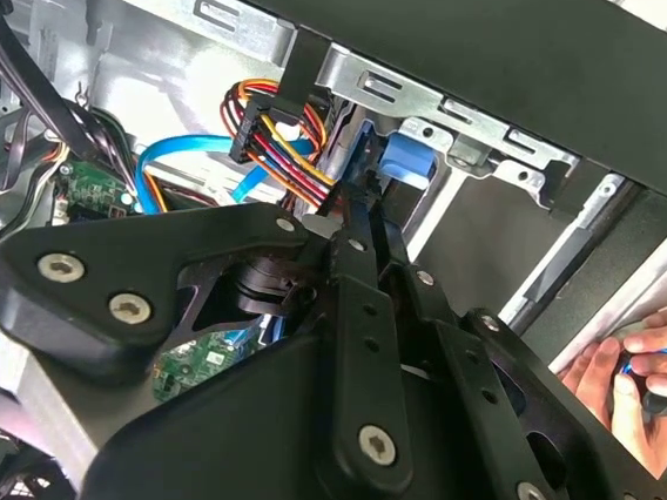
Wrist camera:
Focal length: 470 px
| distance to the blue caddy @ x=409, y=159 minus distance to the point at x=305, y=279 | 0.038m |
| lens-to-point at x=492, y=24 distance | 0.117m |
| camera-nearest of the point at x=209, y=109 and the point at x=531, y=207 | The point at x=531, y=207 |
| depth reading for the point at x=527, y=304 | 0.167m |
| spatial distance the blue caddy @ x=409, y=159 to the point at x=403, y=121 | 0.013m |
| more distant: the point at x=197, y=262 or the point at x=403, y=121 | The point at x=403, y=121 |
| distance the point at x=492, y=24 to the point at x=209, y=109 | 0.220m |
